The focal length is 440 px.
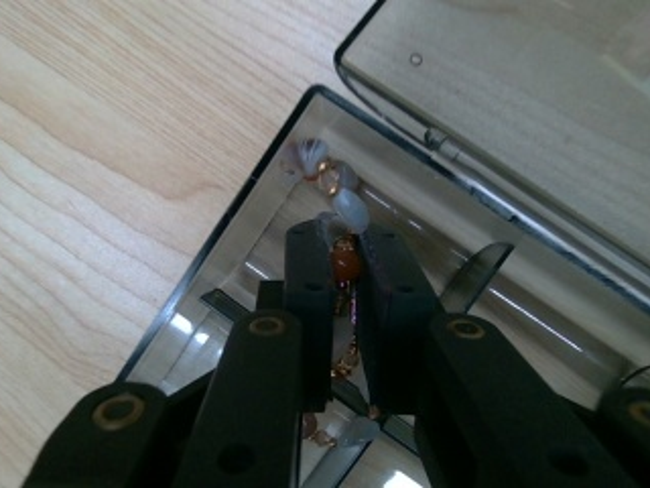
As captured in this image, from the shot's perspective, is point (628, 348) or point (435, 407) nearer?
point (435, 407)

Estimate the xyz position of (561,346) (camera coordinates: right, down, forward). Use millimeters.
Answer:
(72, 31, 139)

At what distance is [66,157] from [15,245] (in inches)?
1.43

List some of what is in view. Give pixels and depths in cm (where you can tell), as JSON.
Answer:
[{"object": "open lid", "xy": [571, 123], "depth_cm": 13.9}, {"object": "box", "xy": [218, 238]}]

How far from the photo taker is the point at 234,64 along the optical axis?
14.3cm

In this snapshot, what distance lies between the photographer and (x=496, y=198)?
96 mm

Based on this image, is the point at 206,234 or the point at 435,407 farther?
the point at 206,234

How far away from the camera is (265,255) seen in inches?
5.57

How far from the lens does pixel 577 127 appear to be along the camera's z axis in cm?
13.9

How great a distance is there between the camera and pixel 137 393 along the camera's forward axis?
60 millimetres

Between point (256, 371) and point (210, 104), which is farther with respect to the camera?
point (210, 104)

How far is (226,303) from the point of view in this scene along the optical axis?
0.143 metres

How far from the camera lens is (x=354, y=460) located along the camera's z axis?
0.142m

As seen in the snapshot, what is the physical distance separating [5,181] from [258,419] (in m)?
0.148

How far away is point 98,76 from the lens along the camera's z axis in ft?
0.478

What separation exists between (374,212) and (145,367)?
9.3cm

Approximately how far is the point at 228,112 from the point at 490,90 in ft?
0.274

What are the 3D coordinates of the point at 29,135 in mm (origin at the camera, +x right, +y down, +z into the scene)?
(-103, -38, 148)
